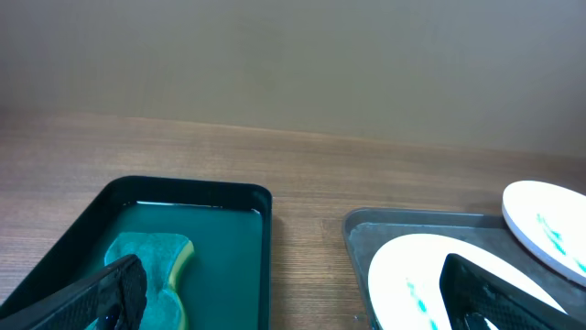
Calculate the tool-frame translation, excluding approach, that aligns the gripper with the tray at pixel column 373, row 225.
10cm right, 17cm down
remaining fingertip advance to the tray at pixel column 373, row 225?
24cm
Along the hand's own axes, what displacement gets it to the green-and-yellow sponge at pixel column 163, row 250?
12cm left, 12cm down, 14cm forward
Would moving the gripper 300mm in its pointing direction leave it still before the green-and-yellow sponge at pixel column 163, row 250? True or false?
false
